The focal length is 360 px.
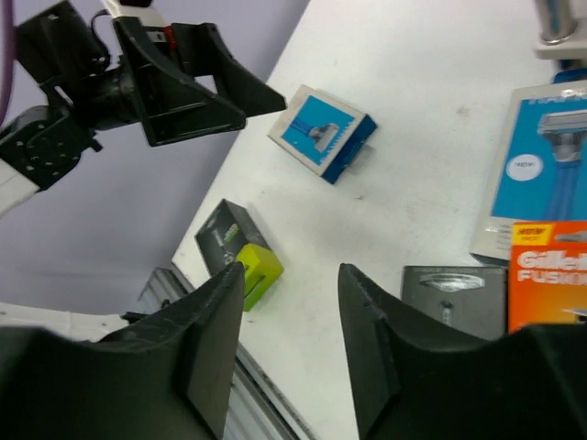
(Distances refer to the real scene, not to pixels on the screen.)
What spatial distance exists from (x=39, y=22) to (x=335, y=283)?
42.4 centimetres

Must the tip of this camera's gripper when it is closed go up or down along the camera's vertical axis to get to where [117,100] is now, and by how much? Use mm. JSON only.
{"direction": "up", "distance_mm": 134}

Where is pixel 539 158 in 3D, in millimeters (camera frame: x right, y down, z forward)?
(237, -58, 342)

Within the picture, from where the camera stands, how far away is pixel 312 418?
44.6 centimetres

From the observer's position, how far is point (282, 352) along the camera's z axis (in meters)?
0.515

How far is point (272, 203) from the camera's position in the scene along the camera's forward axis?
2.118 feet

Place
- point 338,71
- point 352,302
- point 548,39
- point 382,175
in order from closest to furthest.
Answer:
point 352,302
point 548,39
point 382,175
point 338,71

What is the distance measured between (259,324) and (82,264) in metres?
0.434

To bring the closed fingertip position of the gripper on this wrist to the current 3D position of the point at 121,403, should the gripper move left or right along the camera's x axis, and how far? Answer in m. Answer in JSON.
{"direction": "left", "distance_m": 0.020}

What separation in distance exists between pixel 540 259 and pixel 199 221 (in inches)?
25.59

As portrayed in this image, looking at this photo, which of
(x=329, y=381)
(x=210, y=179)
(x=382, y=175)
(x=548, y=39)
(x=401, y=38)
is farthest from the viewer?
(x=210, y=179)

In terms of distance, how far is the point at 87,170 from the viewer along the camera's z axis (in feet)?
2.283

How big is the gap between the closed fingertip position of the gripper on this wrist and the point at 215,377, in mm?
65

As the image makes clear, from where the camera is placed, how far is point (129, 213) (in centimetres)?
77.2

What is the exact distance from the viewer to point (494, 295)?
1.012ft

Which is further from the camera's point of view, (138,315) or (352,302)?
(138,315)

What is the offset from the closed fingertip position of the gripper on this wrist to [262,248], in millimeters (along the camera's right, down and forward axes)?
(-43, 29, 421)

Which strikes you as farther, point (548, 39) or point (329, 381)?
point (329, 381)

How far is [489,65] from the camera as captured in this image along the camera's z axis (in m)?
0.451

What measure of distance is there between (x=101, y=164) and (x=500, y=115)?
2.243 feet

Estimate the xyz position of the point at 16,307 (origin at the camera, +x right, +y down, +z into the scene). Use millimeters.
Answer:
(-347, 112, 450)

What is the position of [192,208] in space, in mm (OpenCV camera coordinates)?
(-236, -24, 856)

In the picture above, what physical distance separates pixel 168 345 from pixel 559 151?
0.391m

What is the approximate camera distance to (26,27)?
31.3 cm

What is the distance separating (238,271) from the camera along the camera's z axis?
13.2cm

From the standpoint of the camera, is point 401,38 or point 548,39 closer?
point 548,39

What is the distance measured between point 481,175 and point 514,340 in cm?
43.0
